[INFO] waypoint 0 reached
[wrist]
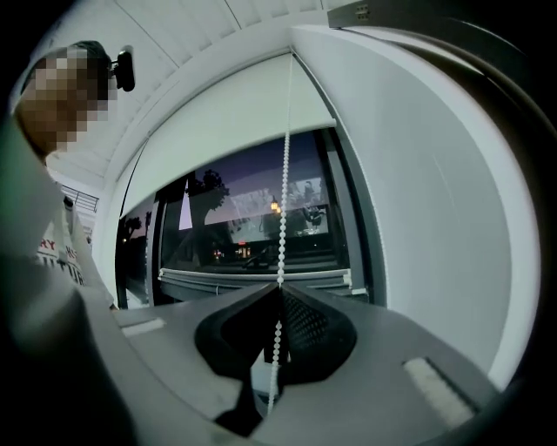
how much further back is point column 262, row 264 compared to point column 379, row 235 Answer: 0.117m.
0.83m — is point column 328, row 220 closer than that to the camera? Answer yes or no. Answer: Yes.
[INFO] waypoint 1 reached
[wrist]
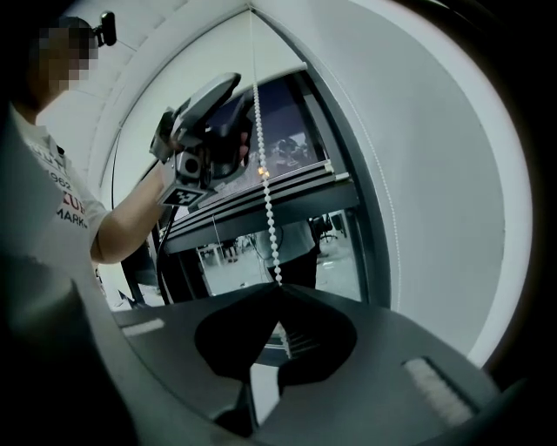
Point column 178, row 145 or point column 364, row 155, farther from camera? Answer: Point column 364, row 155.
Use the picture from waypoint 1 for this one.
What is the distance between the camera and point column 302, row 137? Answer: 0.333m.
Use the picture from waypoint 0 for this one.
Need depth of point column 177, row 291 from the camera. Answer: 0.432m.
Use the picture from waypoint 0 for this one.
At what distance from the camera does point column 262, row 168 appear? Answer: 0.451m.
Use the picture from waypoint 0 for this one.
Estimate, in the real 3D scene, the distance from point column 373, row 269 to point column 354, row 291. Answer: 0.070m.
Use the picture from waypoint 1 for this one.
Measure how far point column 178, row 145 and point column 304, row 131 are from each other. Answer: 0.321m.
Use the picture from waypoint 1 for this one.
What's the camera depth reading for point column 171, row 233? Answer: 0.485m.
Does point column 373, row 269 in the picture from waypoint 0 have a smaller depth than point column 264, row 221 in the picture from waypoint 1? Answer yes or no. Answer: Yes.
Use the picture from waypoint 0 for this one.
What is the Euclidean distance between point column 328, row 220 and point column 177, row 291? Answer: 0.646m.
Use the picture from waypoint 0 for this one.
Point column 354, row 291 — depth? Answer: 0.262m.
